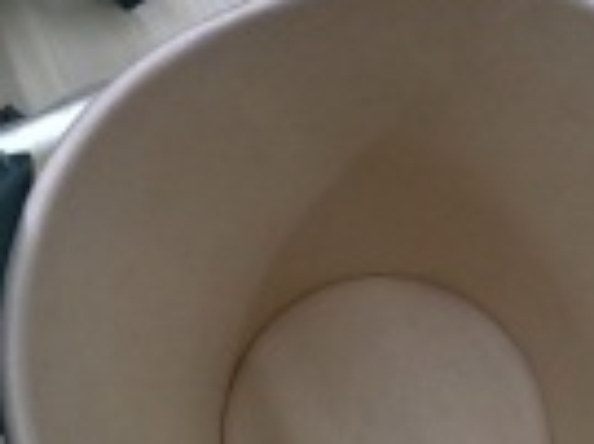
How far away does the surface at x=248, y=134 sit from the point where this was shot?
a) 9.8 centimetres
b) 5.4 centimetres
a
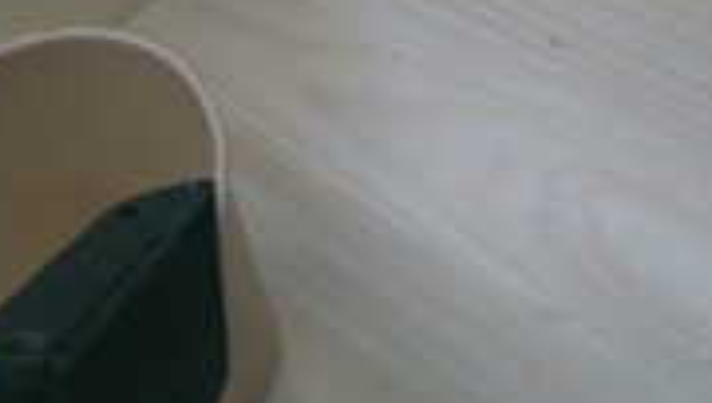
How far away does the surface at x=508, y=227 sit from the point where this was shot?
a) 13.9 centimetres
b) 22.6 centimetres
b
